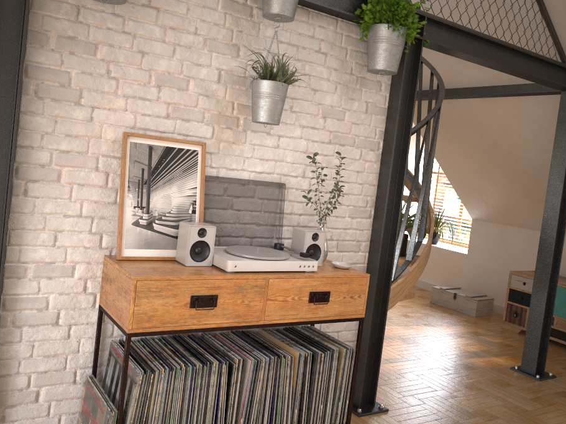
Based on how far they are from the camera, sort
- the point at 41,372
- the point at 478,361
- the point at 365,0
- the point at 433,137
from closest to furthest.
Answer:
the point at 41,372 → the point at 365,0 → the point at 433,137 → the point at 478,361

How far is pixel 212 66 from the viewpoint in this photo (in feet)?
8.99

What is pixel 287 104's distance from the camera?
3.01 metres

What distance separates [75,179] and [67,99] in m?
0.35

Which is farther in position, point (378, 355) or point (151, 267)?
point (378, 355)

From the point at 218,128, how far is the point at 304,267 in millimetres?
830

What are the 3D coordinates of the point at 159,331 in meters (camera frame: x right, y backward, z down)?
(-0.51, -2.29, 0.49)

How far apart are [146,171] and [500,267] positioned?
5.43 metres

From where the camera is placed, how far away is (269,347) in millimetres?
2767

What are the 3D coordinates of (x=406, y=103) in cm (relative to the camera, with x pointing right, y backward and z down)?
(78, -344, -68)

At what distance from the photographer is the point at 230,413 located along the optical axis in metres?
2.56

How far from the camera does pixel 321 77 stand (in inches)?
122

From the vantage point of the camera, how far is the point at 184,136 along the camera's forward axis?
271cm

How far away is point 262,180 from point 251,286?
67cm

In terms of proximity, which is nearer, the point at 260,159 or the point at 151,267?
the point at 151,267

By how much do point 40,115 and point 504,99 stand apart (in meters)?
4.21

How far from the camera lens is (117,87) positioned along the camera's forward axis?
8.22 feet

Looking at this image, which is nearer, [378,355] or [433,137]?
[378,355]

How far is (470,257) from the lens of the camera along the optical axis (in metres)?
7.15

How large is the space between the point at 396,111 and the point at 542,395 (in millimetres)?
2488

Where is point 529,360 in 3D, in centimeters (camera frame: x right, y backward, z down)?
(204, -459, 123)

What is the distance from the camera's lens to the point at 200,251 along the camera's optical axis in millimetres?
2555

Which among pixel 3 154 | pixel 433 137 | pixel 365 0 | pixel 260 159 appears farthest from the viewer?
pixel 433 137
